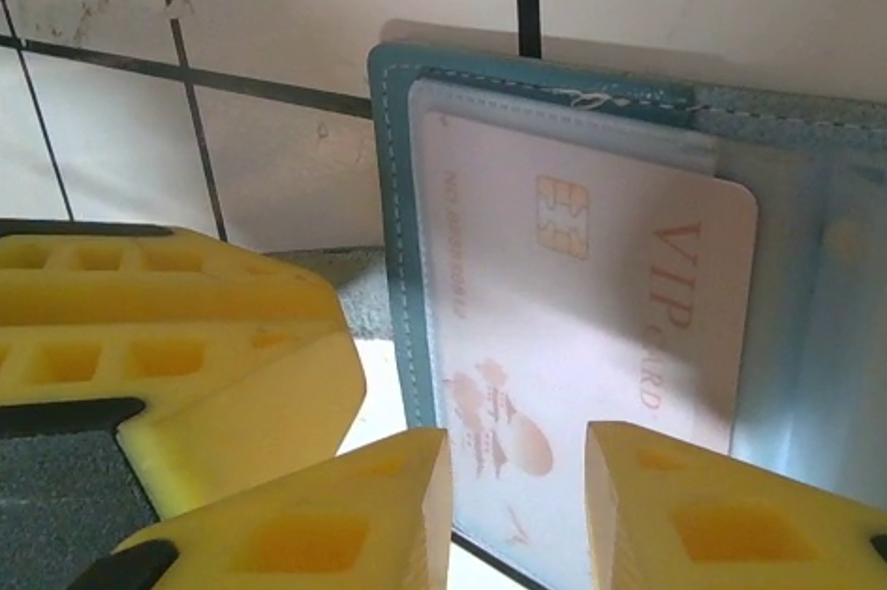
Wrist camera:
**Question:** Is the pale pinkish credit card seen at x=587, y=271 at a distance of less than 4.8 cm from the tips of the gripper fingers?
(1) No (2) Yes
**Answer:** (2) Yes

